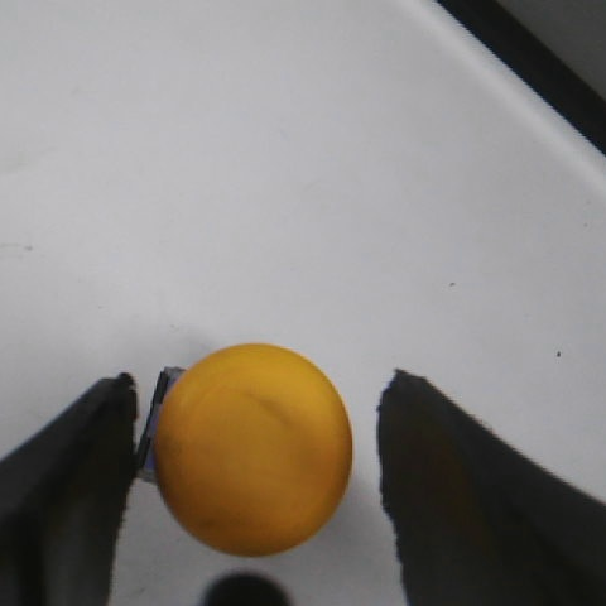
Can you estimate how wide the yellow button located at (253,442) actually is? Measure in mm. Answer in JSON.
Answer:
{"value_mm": 38}
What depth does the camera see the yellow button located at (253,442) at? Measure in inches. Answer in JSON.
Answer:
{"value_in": 4.5}
